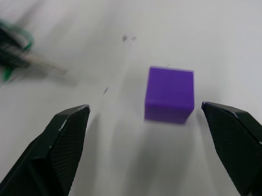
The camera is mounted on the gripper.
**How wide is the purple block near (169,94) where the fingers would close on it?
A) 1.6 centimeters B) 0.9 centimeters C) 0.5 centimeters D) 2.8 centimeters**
D

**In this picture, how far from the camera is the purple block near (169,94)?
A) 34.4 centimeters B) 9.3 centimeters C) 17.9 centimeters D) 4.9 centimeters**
B

